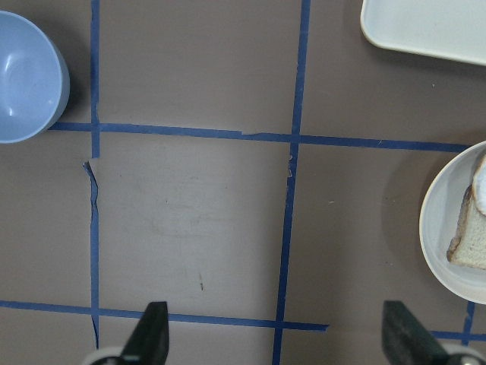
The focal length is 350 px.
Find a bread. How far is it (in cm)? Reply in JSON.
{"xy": [466, 251], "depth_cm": 41.5}
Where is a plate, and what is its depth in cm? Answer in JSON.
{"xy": [441, 205], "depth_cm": 42.0}
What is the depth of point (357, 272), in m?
0.442
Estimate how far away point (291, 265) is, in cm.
44.3
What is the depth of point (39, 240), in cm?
44.6
